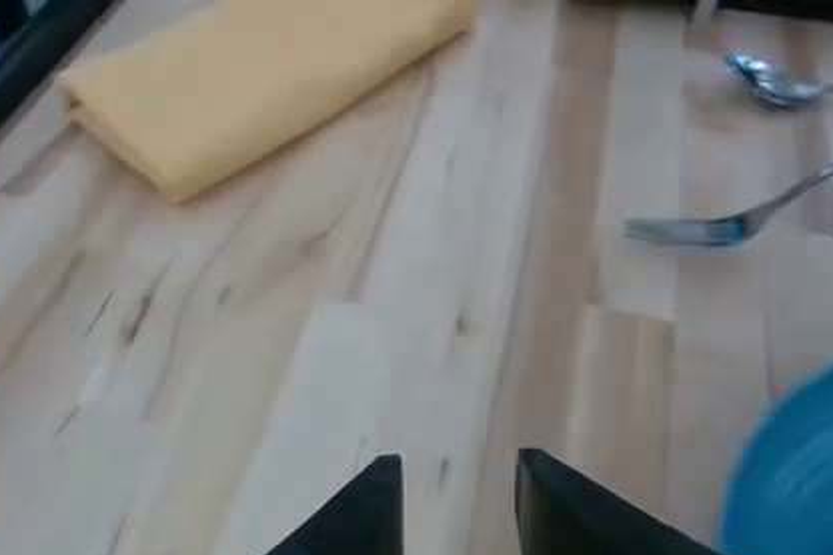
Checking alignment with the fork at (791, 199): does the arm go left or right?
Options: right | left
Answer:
right
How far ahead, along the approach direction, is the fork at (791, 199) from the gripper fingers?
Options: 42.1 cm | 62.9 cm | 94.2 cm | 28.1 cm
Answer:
28.1 cm
